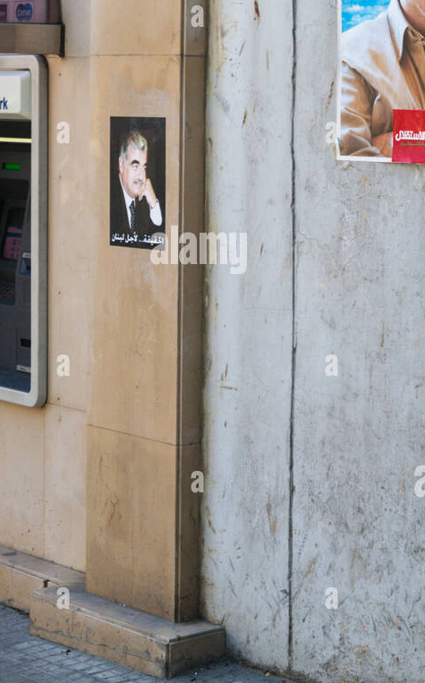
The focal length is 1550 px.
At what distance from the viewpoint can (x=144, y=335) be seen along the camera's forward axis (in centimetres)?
602

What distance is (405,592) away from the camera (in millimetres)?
5305

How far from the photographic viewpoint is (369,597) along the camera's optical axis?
5443mm

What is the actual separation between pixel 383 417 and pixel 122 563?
1407 millimetres

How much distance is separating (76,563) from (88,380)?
2.60 ft

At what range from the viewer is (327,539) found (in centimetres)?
558

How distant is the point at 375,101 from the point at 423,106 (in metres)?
0.22

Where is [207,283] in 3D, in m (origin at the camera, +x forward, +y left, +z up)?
(5.93, 0.02, 0.22)

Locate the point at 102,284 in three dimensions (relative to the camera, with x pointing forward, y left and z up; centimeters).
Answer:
(618, 44, 23)

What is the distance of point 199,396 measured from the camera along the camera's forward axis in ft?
19.6

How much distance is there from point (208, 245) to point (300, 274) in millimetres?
476

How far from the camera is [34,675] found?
19.3 feet

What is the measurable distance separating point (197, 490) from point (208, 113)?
56.8 inches

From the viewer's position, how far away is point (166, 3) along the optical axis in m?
5.82

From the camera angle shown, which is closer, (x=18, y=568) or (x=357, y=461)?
(x=357, y=461)

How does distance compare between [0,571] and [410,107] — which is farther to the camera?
[0,571]

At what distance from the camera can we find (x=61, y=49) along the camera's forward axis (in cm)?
648

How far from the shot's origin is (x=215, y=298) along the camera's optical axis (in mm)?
5908

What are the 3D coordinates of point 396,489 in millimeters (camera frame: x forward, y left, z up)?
(5302, -626, -501)

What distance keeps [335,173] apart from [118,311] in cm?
115

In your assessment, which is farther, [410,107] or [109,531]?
[109,531]
